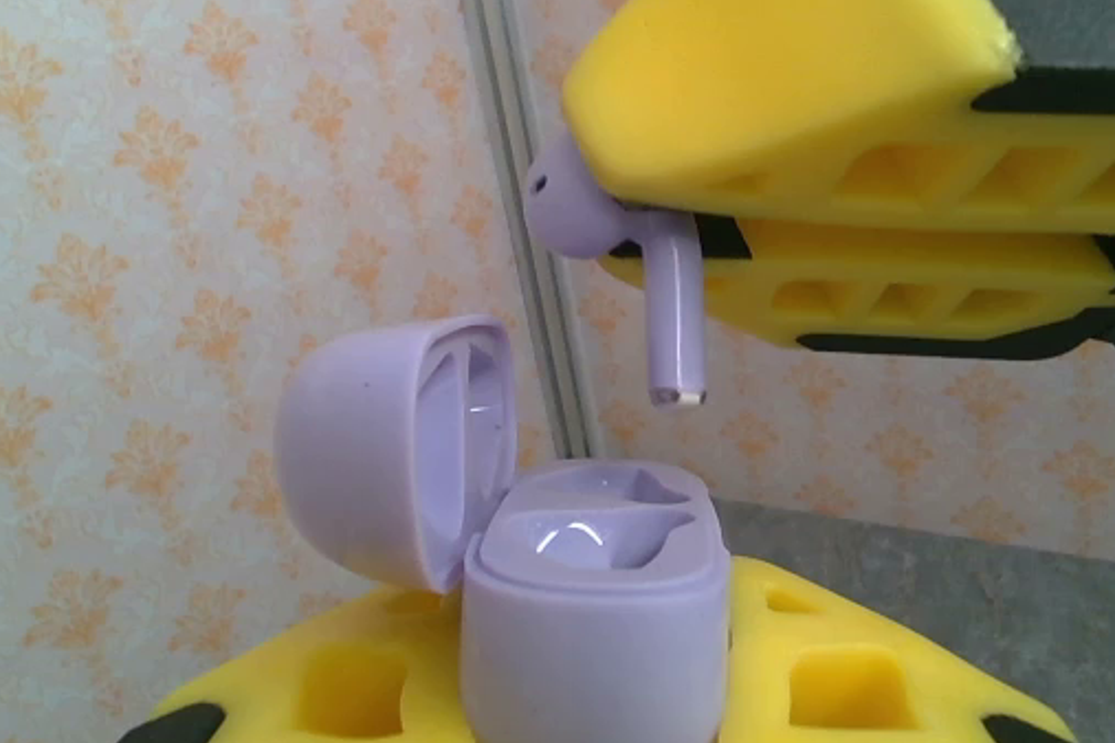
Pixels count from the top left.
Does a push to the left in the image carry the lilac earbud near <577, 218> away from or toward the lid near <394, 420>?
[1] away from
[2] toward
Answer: [2]
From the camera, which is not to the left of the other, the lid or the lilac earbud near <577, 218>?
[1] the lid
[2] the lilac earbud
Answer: [2]
